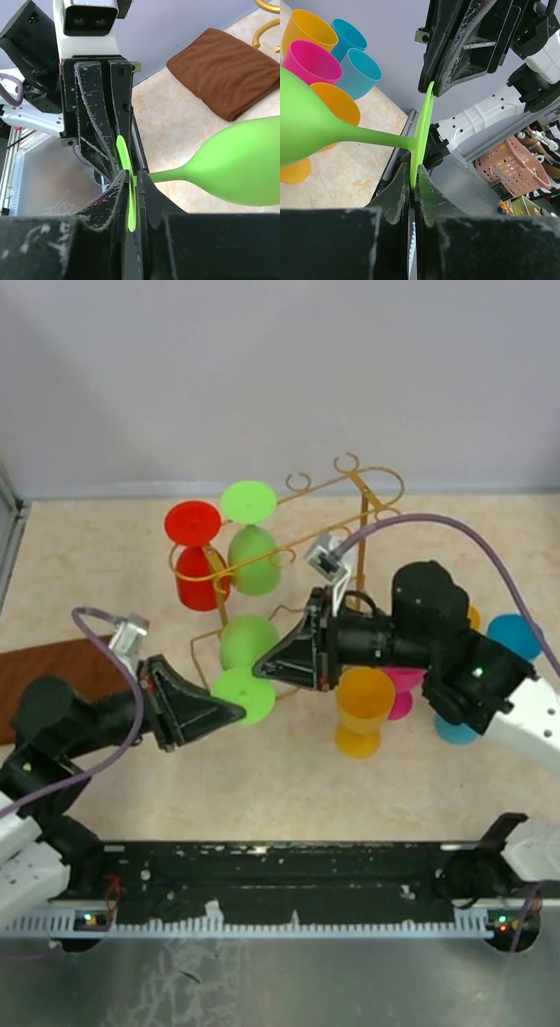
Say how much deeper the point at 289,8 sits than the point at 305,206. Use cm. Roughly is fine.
30
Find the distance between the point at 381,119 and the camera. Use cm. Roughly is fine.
68
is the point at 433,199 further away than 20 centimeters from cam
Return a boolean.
false
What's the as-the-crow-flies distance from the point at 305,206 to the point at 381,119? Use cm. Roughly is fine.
36
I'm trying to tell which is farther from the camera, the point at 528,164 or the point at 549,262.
point at 528,164
